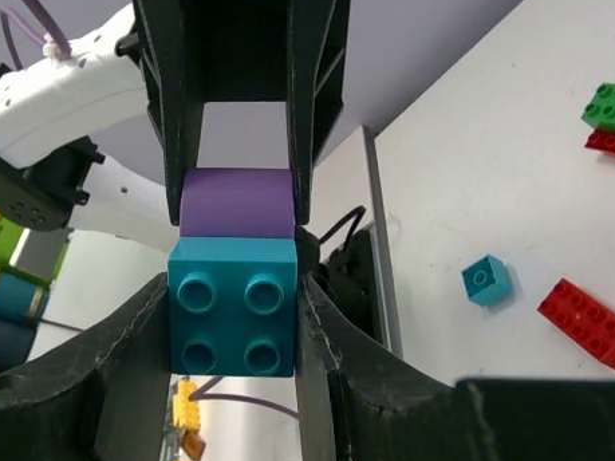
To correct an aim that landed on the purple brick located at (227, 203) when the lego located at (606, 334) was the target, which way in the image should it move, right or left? right
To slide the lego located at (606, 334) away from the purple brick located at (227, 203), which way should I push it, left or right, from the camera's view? right
